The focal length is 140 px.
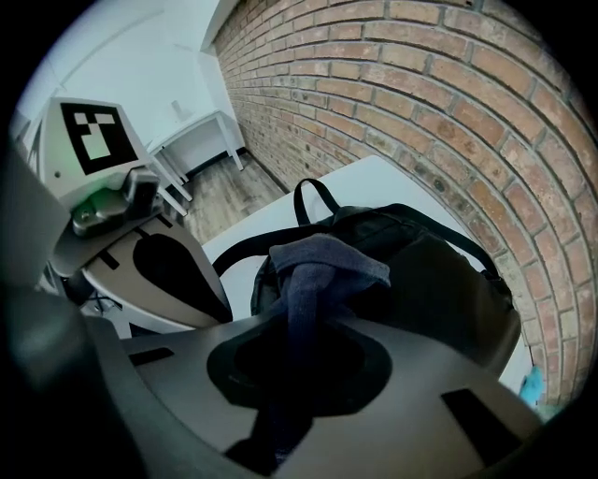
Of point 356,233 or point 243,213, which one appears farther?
point 243,213

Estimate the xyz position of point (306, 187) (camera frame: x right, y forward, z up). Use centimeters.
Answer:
(1.4, 29.4, 11.1)

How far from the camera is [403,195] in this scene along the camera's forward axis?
0.257 m

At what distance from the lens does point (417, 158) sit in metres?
0.275

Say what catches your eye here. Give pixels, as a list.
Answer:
- brick wall (448,104)
- cloth (322,267)

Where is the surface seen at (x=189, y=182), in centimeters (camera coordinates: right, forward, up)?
(-176.7, 182.7, 90.0)

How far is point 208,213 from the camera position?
4.658 feet

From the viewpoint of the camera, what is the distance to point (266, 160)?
135.2 cm

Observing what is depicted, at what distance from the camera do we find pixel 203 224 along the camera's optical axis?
4.495 feet

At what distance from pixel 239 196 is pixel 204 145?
1.046 meters

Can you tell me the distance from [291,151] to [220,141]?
152.4 centimetres

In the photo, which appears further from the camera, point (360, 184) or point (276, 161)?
point (276, 161)

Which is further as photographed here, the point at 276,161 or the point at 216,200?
the point at 216,200

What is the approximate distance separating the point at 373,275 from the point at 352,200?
195 millimetres

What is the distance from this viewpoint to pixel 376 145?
35.6 centimetres

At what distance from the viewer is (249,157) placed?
5.702 ft

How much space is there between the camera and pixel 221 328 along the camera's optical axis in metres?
0.065

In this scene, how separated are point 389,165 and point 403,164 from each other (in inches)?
2.91
